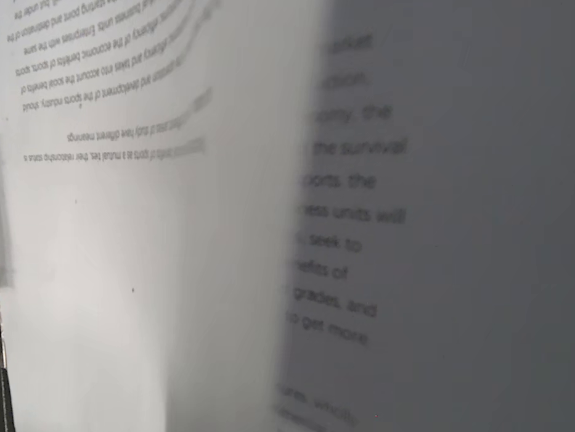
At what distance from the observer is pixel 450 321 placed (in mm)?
93

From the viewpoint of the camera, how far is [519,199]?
0.087 metres

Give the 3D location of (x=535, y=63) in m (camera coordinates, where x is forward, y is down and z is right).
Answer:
(0.084, -0.022, 0.037)

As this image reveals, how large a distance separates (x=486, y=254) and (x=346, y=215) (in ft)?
0.083

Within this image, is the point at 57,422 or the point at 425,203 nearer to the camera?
the point at 425,203

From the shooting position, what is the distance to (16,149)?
0.509ft

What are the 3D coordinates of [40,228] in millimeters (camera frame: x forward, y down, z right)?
(154, 4, -102)

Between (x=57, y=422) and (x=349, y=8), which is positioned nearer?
(x=349, y=8)

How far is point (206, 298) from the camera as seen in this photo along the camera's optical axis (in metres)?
0.118

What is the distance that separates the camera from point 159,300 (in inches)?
4.97

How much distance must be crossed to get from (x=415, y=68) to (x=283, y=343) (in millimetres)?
63

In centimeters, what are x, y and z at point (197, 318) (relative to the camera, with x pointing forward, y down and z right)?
(12.0, 2.9, -2.7)

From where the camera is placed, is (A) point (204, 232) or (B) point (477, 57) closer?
(B) point (477, 57)

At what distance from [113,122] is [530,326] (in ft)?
0.375

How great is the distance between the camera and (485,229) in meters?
0.089

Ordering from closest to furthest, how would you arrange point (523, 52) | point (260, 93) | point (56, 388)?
point (523, 52), point (260, 93), point (56, 388)

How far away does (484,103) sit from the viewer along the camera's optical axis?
8.8cm

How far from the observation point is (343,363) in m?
0.103

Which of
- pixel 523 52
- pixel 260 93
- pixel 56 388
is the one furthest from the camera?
pixel 56 388

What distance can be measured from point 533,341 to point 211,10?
3.72 inches

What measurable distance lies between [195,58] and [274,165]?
0.117ft

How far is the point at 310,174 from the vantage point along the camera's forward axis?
102 mm
